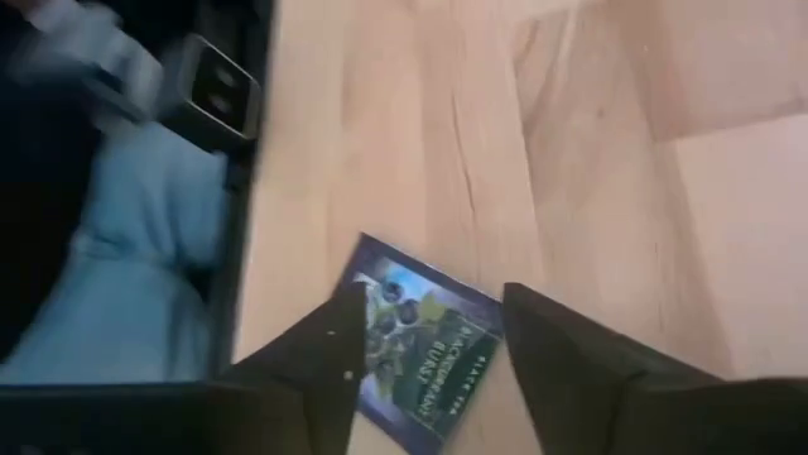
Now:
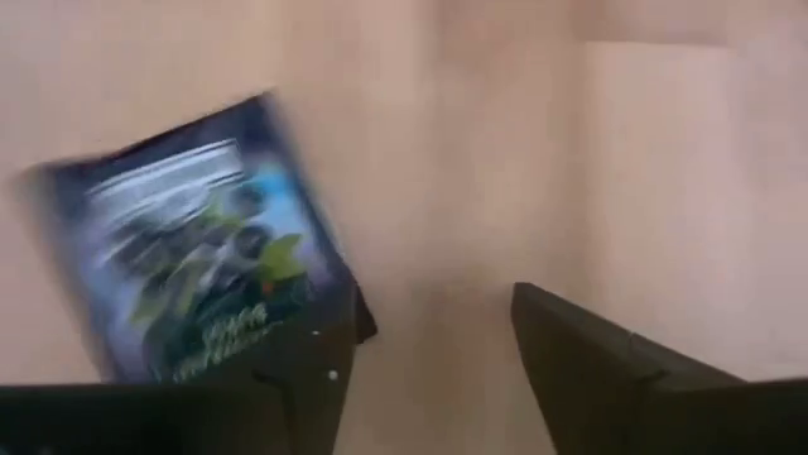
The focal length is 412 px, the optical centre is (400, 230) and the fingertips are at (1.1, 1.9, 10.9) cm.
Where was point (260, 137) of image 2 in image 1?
[378, 253]
